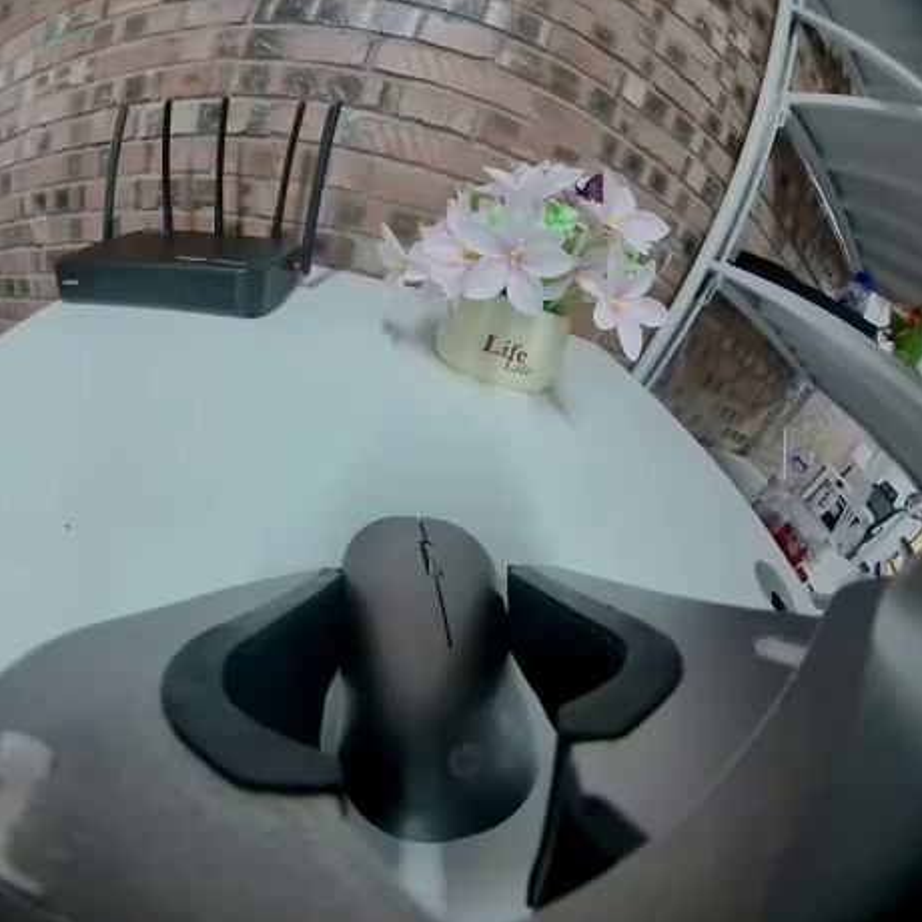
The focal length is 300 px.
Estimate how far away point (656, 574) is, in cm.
14.8
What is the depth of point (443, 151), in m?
0.355
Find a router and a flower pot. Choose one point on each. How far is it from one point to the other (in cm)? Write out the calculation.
Router: at (175, 277), depth ≈ 21.3 cm
Flower pot: at (504, 341), depth ≈ 25.0 cm
Gap in the image plane ≈ 29.9 cm
Depth gap = 25.0 - 21.3 = 3.7 cm
Distance = sqrt(gap in the image plane^2 + depth gap^2) = sqrt(29.9^2 + 3.7^2) = 30.1 cm
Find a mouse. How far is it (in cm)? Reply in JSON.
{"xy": [435, 700], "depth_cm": 7.6}
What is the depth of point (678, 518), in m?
0.195
